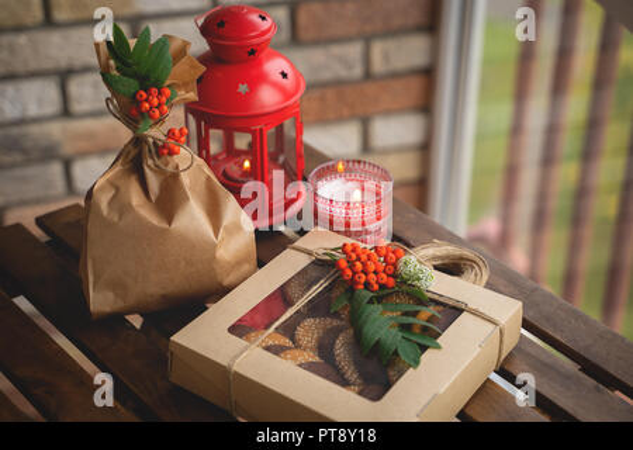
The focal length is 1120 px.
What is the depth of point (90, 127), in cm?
136.0
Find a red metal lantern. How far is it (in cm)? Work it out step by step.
Position in the image: (248, 110)
Opposite edges: (228, 6), (270, 222)
Size in pixels = √((270 − 228)² + (222 − 6)²) = 220 px
Physical size ≈ 19.6 cm
Depth = focal length × physical size ÷ size in pixels = 1120 × 19.6 ÷ 220 = 99.8 cm
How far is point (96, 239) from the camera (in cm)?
91.7
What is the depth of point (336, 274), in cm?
93.0
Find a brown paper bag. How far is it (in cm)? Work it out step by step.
Position in the image: (162, 222)
Opposite edges: (154, 310), (173, 40)
Size in pixels = √((173 − 154)² + (310 − 40)²) = 271 px
Physical size ≈ 22.4 cm
Depth = focal length × physical size ÷ size in pixels = 1120 × 22.4 ÷ 271 = 92.6 cm
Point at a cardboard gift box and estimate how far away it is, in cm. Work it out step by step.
Position in the image: (332, 352)
Opposite edges: (169, 349), (509, 349)
Size in pixels = 509 − 169 = 340 px
Physical size ≈ 26.1 cm
Depth = focal length × physical size ÷ size in pixels = 1120 × 26.1 ÷ 340 = 86.0 cm
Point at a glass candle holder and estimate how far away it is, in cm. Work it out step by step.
Position in the image: (353, 200)
Opposite edges: (318, 166), (390, 234)
Size in pixels = √((390 − 318)² + (234 − 166)²) = 99 px
Physical size ≈ 9.0 cm
Depth = focal length × physical size ÷ size in pixels = 1120 × 9.0 ÷ 99 = 101.8 cm
